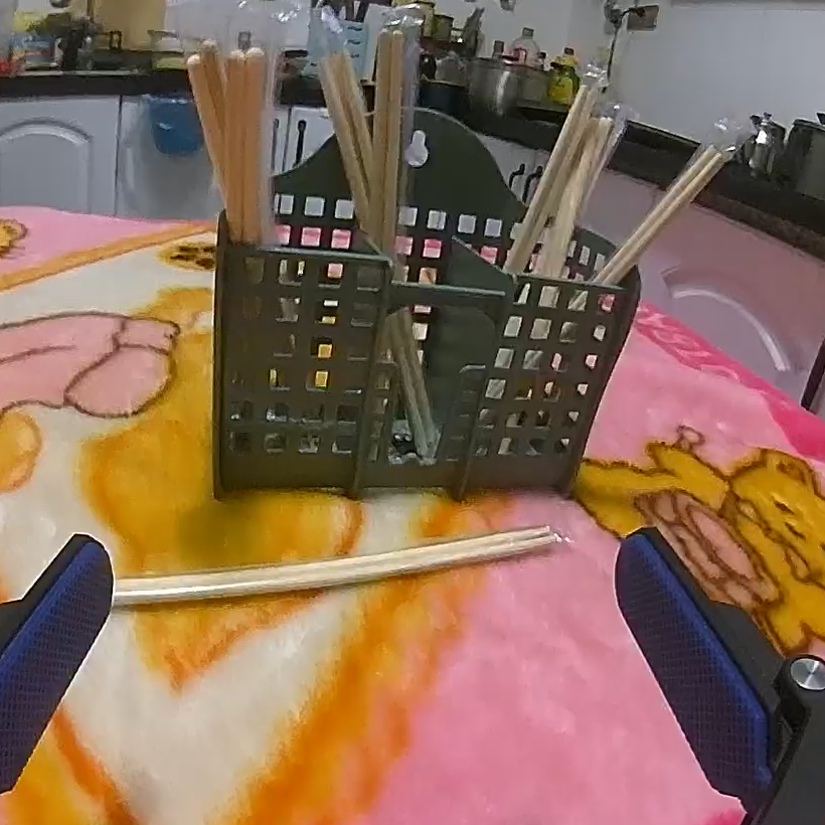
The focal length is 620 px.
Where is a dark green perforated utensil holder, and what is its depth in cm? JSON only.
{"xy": [519, 359], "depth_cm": 25.6}
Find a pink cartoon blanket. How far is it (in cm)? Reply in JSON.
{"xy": [442, 795], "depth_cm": 14.5}
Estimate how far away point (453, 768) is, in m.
0.154
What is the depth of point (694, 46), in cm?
128.7
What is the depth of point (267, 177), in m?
0.197
